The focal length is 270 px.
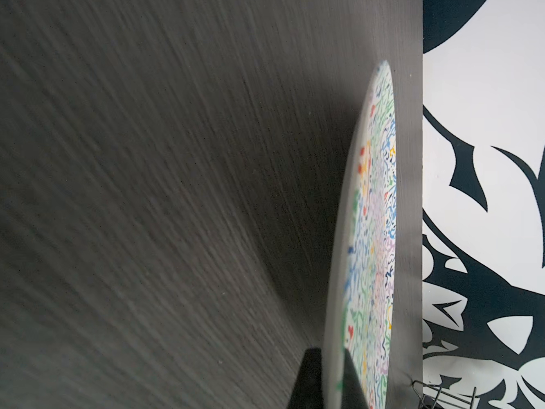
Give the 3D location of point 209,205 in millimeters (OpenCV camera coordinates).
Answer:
(-26, 1, 127)

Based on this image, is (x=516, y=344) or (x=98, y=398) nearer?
(x=98, y=398)

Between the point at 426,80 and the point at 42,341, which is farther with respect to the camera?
the point at 426,80

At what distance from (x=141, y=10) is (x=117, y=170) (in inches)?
1.90

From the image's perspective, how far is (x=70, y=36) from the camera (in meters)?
0.089

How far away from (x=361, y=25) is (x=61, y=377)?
22.0cm

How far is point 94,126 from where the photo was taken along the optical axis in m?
0.096

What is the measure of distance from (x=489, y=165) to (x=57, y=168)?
1.285 feet

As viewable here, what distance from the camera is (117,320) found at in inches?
4.38

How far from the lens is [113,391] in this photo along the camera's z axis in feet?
0.377

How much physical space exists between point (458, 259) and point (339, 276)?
451 mm

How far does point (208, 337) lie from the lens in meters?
0.140

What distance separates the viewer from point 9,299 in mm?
92

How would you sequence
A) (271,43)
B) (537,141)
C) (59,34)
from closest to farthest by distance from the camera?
(59,34)
(271,43)
(537,141)

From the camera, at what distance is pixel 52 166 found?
0.092 m

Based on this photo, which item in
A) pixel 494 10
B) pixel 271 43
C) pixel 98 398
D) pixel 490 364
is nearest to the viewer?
pixel 98 398

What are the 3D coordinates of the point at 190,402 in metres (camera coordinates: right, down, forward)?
(-0.038, 0.088, 0.139)

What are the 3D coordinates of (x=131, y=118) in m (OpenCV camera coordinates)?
(-0.045, -0.027, 0.102)

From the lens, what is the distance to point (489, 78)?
0.836 feet

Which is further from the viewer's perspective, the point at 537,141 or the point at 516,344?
the point at 516,344

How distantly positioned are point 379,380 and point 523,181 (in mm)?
282

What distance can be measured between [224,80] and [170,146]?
34 mm

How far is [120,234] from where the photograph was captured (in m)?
0.107
